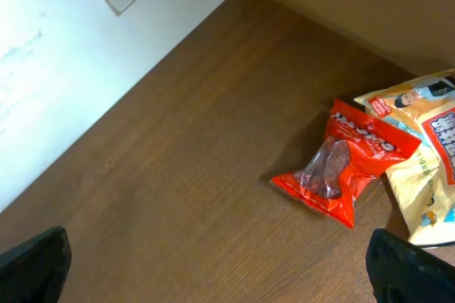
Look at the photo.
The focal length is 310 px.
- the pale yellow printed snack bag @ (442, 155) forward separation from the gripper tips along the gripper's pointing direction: 236 millimetres
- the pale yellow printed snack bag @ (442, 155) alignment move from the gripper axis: Right by 257 millimetres, then down by 99 millimetres
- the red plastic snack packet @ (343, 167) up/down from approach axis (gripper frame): Down by 116 millimetres
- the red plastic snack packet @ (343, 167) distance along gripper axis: 240 millimetres
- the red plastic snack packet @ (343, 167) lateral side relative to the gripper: Right
